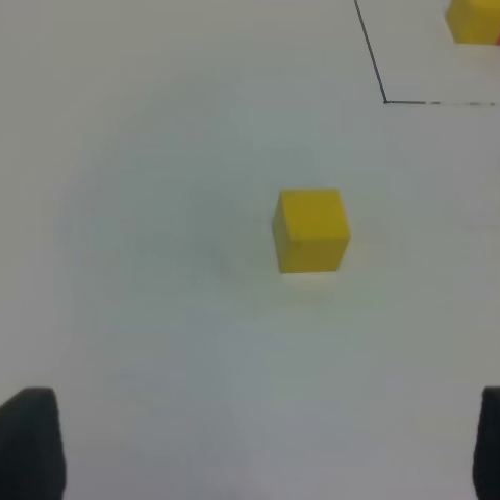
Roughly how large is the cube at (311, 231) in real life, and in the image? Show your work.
Actual size ≈ 5.2 cm
Edges: (311, 190), (311, 272)
Apparent size = 272 - 190 = 82 px
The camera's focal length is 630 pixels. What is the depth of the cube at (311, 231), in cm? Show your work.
Distance = focal length × actual size / apparent size = 630 × 5.2 / 82 = 40.0 cm
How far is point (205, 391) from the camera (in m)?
0.346
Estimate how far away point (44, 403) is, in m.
0.115
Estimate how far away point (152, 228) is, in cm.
40.9
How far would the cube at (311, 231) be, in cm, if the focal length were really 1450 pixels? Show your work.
Distance = focal length × actual size / apparent size = 1450 × 5.2 / 82 = 92.0 cm
